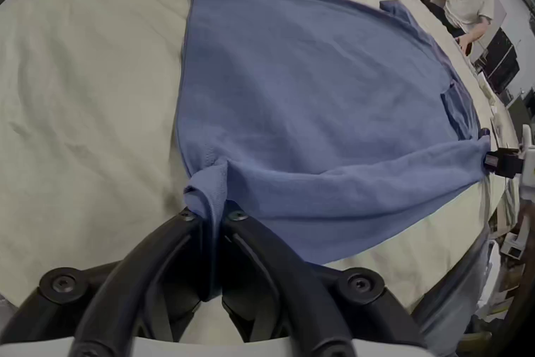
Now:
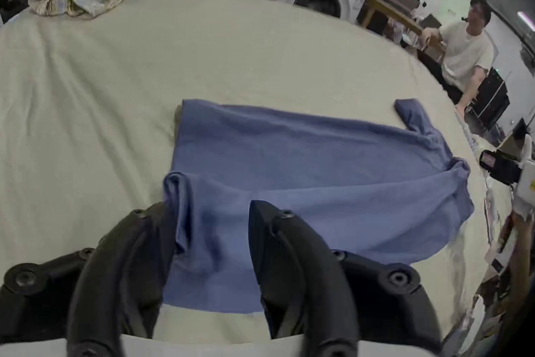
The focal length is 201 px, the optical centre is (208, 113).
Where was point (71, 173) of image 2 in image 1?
[112, 25]
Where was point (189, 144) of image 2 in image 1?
[204, 1]
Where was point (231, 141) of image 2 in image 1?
[236, 0]
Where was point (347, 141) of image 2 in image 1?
[334, 11]
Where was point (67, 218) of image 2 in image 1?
[108, 47]
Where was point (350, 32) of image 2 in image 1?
out of view
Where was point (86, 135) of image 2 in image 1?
[123, 6]
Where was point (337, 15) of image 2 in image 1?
out of view
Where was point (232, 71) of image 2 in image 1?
out of view
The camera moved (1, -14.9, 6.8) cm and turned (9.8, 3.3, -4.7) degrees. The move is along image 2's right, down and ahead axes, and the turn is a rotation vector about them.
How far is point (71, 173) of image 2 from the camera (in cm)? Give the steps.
In image 1: (112, 25)
Lens distortion: too large to triangulate
Depth: about 17.3 cm
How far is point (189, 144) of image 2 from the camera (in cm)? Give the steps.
In image 1: (204, 1)
Lens distortion: too large to triangulate
Depth: about 21.7 cm
